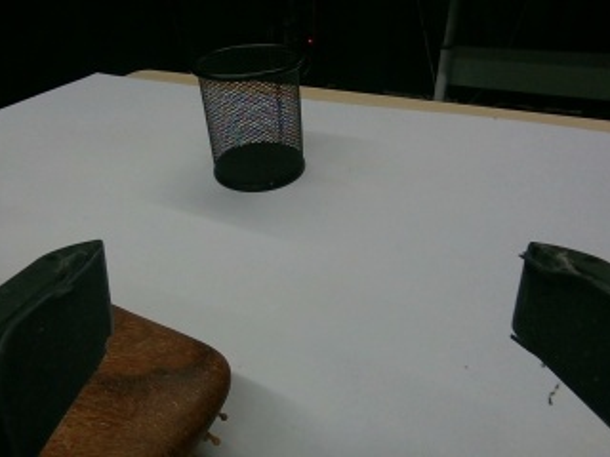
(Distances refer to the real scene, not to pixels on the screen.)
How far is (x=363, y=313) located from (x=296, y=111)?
17.4 centimetres

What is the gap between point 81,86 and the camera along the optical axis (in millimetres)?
602

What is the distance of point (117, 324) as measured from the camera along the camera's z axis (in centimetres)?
17.7

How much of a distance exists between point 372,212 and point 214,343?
15.5 centimetres

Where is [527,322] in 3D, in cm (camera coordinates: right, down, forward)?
(4.3, 1.9, 8.5)

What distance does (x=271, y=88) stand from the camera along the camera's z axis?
0.30 metres

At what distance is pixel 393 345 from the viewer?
0.22 m

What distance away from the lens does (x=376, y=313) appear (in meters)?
0.24

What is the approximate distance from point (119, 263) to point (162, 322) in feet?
0.23

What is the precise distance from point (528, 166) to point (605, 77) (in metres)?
1.48

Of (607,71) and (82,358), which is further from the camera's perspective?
(607,71)

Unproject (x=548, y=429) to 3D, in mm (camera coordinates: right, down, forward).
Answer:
(104, 86, 185)

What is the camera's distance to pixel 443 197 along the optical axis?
1.081 ft

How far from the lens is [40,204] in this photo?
1.121ft

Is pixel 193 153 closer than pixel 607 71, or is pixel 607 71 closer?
pixel 193 153

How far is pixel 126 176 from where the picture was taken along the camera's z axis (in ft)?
1.23

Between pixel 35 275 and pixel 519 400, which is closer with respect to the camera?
pixel 35 275

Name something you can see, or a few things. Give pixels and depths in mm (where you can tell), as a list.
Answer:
- mesh cup [252, 115]
- hairbrush [145, 376]: 151 mm
